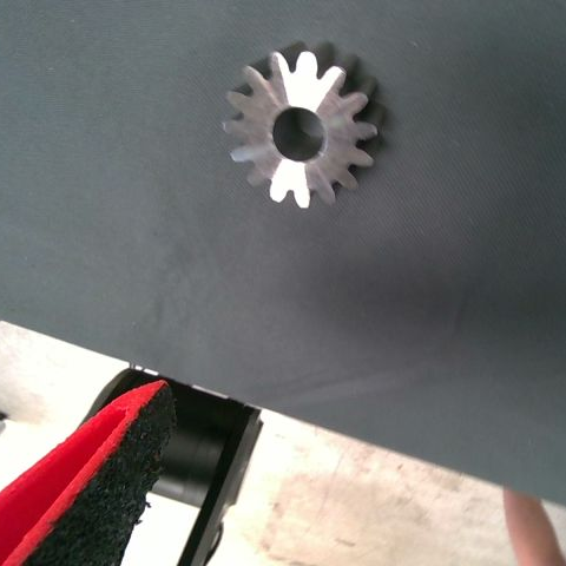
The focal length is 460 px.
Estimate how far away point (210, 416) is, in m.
0.523
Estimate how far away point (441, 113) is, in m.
0.136
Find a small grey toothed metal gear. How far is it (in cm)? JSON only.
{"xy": [298, 89], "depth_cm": 11.5}
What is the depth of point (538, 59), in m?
0.125
